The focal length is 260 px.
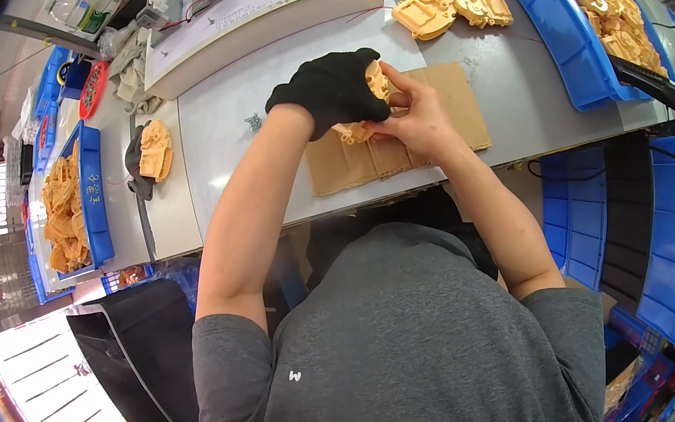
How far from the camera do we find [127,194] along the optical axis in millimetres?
399

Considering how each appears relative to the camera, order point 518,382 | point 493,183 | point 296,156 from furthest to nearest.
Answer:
point 493,183
point 296,156
point 518,382

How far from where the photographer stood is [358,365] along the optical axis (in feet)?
0.574

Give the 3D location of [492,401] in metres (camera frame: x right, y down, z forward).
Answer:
(0.104, 0.128, 0.112)

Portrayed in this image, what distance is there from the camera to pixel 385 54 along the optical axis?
0.298 meters

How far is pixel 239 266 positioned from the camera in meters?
0.204

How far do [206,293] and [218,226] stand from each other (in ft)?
0.218

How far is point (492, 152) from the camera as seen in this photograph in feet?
0.960

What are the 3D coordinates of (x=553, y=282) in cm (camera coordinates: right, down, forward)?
(25.5, 8.4, 21.3)

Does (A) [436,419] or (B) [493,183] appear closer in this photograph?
(A) [436,419]

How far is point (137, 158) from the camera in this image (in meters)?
0.352

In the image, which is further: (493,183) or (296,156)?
(493,183)

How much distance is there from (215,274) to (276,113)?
0.484 ft

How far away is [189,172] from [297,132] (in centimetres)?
27.4

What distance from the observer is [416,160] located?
0.994 feet

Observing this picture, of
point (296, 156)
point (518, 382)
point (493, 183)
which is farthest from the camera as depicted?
point (493, 183)

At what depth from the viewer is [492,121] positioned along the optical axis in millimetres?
286

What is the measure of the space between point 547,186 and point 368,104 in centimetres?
109.1

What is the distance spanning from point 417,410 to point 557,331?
0.493 feet

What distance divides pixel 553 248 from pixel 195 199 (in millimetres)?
1330

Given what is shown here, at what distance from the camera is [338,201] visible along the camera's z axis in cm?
32.9

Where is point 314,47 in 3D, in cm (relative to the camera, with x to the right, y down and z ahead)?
(-3.5, -23.6, 31.6)
